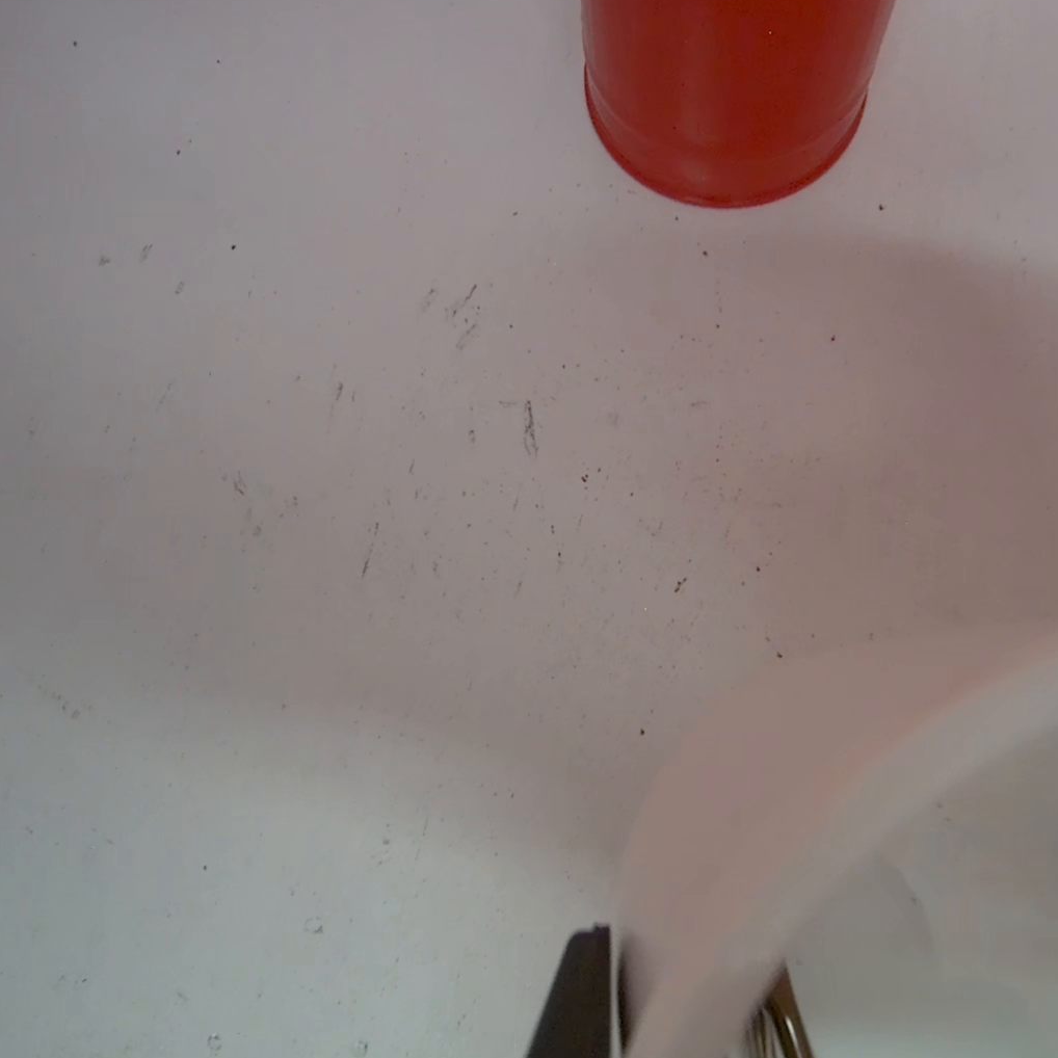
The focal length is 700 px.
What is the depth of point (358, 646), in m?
0.191
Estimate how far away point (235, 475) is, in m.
0.204
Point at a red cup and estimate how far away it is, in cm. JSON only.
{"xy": [729, 56], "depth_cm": 17.7}
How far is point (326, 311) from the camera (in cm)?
21.6
